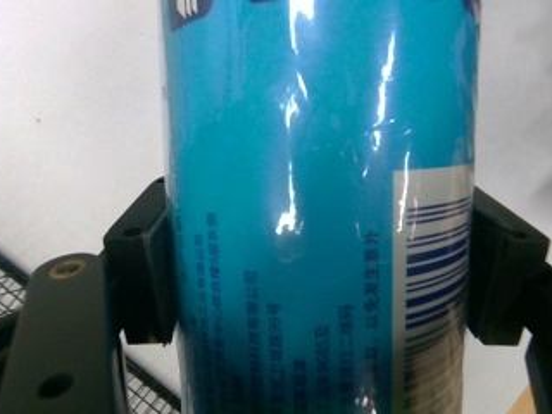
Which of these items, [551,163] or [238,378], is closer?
[238,378]

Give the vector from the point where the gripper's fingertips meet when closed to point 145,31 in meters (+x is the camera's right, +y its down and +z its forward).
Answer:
(-0.101, -0.126, 0.142)

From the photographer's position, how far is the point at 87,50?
0.256 meters

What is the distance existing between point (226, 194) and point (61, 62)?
0.254 metres

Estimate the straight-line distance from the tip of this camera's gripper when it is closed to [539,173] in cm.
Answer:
20.6

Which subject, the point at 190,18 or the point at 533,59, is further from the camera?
the point at 533,59

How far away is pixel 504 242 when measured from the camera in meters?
0.076

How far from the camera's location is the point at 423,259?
6.7cm

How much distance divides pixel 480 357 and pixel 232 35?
10.24 inches

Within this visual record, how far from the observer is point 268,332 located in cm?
6.7

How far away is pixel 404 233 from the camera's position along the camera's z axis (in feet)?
0.215

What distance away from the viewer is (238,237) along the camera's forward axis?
0.217 ft

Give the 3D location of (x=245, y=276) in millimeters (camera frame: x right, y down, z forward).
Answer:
(-5, 12, 67)

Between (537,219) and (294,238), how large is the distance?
9.54 inches

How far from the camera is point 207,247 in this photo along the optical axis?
0.229 ft

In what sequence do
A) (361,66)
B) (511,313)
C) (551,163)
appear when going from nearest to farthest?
1. (361,66)
2. (511,313)
3. (551,163)

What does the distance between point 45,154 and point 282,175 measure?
9.86 inches

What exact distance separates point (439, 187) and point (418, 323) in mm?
26

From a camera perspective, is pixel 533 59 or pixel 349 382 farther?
pixel 533 59

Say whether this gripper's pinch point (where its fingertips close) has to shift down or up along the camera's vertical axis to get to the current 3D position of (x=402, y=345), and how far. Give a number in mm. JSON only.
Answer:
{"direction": "down", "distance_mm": 18}

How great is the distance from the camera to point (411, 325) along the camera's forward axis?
68 millimetres

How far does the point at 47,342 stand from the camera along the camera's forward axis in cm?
5.7

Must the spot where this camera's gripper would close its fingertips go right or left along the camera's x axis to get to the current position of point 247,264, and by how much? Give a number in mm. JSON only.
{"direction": "left", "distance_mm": 17}

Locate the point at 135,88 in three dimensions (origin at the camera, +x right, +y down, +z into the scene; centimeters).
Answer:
(-9.5, -8.0, 25.5)

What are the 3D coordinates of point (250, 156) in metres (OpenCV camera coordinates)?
(-0.004, -0.009, 0.063)

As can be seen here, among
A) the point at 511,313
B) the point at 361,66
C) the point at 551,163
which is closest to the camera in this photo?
the point at 361,66

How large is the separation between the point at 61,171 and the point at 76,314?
0.745 ft
